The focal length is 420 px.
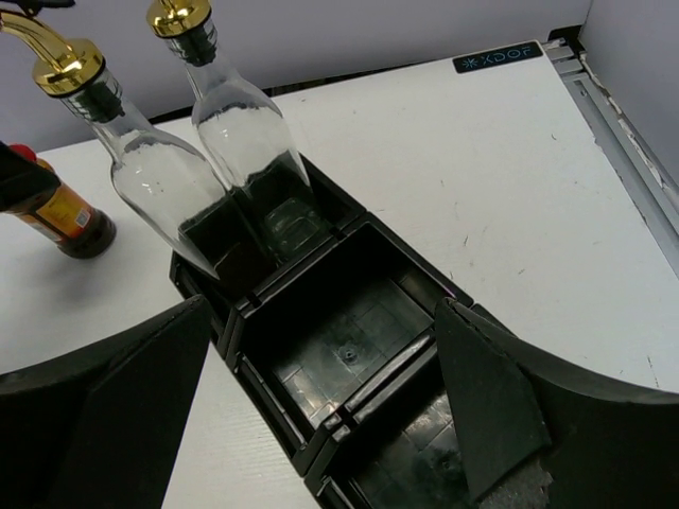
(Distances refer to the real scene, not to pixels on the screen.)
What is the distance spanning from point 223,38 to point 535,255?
1.578ft

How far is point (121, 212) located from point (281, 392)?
13.33 inches

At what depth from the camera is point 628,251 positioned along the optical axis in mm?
377

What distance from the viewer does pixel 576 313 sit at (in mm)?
359

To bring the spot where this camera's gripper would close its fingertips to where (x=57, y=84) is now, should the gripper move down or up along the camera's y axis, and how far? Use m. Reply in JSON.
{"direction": "up", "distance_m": 0.104}

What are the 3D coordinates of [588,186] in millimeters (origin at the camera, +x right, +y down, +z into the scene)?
(253, -76, 420)

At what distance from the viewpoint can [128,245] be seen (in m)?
0.502

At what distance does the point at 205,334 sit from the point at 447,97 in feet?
1.582

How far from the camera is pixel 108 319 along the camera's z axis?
17.83 inches

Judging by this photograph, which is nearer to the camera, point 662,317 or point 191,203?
point 191,203

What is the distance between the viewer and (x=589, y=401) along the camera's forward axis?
6.0 cm

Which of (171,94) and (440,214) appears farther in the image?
(171,94)

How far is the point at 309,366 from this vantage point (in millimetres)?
381

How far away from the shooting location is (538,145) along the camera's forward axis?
0.458 meters

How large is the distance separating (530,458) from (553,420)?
1.3 cm

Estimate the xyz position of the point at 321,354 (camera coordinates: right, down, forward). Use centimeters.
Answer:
(-1.7, 8.7, 38.4)

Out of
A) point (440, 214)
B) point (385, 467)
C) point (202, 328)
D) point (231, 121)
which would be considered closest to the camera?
point (202, 328)

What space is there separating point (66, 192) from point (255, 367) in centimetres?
29.8

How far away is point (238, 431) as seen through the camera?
36.6 centimetres

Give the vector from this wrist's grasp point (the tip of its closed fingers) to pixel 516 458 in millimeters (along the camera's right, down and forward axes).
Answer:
(42, 23, -67)

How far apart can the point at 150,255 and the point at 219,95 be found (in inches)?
11.20

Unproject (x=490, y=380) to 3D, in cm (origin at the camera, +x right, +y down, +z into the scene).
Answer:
(3.5, 2.8, 9.6)

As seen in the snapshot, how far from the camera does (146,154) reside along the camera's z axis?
254mm

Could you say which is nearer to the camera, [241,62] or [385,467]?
[385,467]

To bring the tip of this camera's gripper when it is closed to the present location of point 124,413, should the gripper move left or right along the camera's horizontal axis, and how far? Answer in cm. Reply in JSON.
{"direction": "left", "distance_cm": 4.0}

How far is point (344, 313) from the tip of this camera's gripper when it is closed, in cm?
25.3

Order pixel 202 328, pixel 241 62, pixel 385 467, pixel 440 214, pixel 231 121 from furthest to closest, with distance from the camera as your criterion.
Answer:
pixel 241 62 → pixel 440 214 → pixel 385 467 → pixel 231 121 → pixel 202 328
